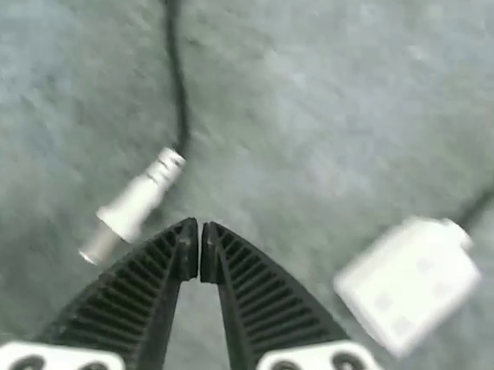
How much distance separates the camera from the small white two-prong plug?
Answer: 168 mm.
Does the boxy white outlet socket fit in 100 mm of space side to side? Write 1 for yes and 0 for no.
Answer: 1
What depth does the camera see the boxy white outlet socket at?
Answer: 158 mm.
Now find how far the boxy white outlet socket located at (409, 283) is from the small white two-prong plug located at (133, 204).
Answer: 118 mm.
